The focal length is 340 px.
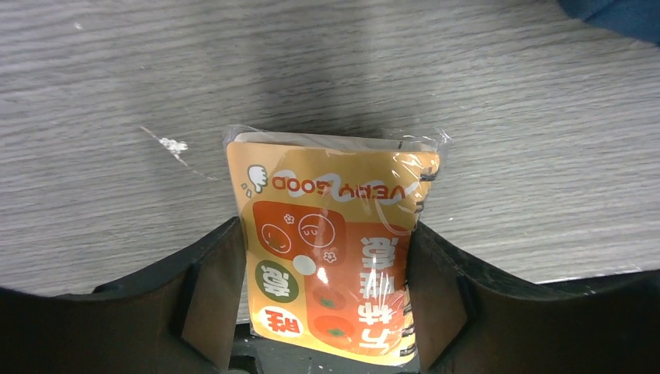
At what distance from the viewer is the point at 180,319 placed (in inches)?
3.18

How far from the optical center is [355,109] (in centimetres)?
13.9

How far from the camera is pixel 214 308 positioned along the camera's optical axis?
0.104 m

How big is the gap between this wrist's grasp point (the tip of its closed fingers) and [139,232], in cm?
8.7

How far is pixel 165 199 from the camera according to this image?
5.97 inches

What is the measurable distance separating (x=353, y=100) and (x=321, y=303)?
8.4 centimetres

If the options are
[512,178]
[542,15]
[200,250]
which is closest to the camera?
[200,250]

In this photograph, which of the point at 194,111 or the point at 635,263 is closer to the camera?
the point at 194,111

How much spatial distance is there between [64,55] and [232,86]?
0.208 ft

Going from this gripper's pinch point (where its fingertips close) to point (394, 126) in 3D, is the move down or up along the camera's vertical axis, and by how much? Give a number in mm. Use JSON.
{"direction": "up", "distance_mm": 44}

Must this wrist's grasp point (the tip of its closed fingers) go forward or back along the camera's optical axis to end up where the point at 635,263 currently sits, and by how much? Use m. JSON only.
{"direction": "forward", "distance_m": 0.028}

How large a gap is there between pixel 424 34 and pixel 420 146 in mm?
48

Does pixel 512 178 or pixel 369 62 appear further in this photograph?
pixel 512 178

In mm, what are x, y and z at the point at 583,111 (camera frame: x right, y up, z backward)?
(109, 33, -143)

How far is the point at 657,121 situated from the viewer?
0.482ft

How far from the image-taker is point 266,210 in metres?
0.129

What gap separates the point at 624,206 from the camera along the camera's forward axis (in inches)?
6.42

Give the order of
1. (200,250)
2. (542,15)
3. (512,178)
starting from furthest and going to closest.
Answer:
(512,178) → (542,15) → (200,250)

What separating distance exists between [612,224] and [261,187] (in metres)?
0.173

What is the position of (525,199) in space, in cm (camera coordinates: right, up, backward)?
(9.3, -0.6, -15.9)

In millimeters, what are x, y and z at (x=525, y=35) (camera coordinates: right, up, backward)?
(77, 60, -131)

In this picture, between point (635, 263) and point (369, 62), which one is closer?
point (369, 62)

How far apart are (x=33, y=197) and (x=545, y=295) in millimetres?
195

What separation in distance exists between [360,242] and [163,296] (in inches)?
2.82

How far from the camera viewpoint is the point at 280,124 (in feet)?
0.461

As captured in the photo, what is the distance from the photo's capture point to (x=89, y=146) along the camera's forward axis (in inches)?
5.53

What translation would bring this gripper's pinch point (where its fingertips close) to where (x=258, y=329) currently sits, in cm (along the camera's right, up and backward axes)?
(-3.0, -4.6, -0.3)
